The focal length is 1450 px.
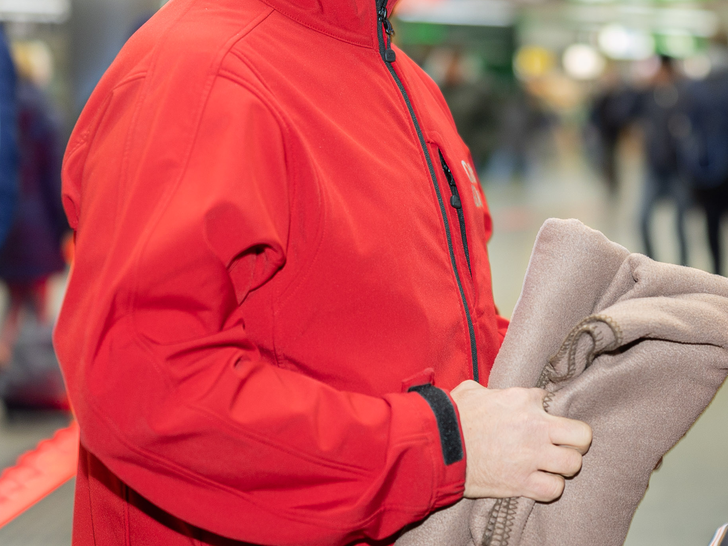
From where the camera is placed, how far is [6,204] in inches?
121

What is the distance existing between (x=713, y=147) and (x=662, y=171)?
71.2 inches

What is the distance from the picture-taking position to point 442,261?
4.82 feet

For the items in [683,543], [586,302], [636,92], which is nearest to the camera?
[586,302]

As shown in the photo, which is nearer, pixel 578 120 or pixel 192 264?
pixel 192 264

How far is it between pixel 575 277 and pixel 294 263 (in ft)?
0.96

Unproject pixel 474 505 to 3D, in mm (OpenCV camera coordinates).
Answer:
(106, 219, 1383)

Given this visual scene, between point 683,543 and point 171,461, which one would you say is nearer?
point 171,461

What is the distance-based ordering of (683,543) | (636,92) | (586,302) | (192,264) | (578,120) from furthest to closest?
(578,120) → (636,92) → (683,543) → (586,302) → (192,264)

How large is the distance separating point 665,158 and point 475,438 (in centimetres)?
884

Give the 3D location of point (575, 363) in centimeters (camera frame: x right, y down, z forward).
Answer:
(21, 9, 141)

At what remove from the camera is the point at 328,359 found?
1.38 m

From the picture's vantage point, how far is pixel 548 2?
21.6 meters

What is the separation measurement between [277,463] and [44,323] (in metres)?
5.72

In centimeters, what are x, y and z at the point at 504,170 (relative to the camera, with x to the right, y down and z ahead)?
(249, -182, 2557)

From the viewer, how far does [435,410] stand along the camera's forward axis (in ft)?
4.35

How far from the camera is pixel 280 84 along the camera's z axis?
1.35m

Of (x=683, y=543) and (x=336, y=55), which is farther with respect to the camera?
(x=683, y=543)

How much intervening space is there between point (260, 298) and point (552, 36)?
46.9 meters

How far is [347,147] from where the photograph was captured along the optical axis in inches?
54.6

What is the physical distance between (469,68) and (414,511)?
95.0ft

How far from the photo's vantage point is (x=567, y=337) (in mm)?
1426

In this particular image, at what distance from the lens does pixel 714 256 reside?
8818 mm
